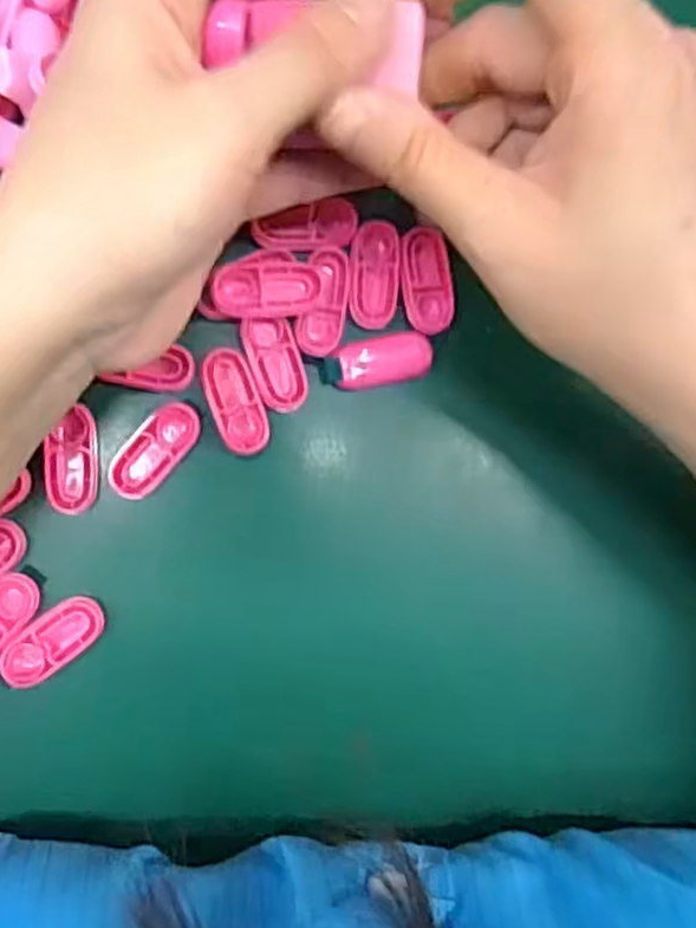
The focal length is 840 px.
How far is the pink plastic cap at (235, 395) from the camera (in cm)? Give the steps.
Endpoints: (213, 350), (255, 455)
Actual size ≈ 3.6 cm
Apparent size = √((255 - 213)² + (455 - 350)²) = 113 px
Distance from the camera = focal length · actual size / apparent size = 840 · 3.6 / 113 = 26.8 cm
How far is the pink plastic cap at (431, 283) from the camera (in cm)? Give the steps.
Endpoints: (420, 226), (433, 339)
Actual size ≈ 3.7 cm
Apparent size = √((433 - 420)² + (339 - 226)²) = 114 px
Distance from the camera = focal length · actual size / apparent size = 840 · 3.7 / 114 = 27.3 cm
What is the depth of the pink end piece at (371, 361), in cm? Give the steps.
Endpoints: (322, 373), (433, 350)
Actual size ≈ 3.6 cm
Apparent size = √((433 - 322)² + (373 - 350)²) = 113 px
Distance from the camera = focal length · actual size / apparent size = 840 · 3.6 / 113 = 26.8 cm
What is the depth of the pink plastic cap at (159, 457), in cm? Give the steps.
Endpoints: (193, 407), (115, 494)
Actual size ≈ 3.7 cm
Apparent size = √((193 - 115)² + (494 - 407)²) = 117 px
Distance from the camera = focal length · actual size / apparent size = 840 · 3.7 / 117 = 26.6 cm
